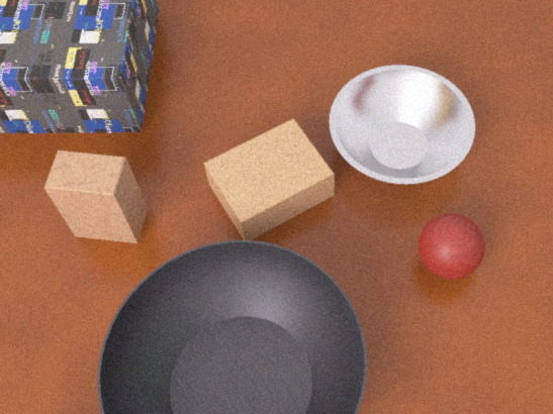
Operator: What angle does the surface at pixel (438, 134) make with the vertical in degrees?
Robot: 45 deg
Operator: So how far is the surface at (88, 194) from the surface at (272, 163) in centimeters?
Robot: 11 cm
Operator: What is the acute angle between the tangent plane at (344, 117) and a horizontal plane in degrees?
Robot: 52 deg
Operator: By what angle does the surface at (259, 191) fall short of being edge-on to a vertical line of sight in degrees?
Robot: 90 deg
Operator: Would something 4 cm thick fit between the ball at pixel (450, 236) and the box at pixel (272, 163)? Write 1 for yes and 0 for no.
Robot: 1
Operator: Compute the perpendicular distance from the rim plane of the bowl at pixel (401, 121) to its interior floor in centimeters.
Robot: 3 cm
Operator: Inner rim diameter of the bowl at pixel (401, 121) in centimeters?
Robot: 9 cm
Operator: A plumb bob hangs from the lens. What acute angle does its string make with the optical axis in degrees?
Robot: 29 deg
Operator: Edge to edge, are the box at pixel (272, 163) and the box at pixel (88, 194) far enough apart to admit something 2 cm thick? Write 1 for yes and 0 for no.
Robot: 1
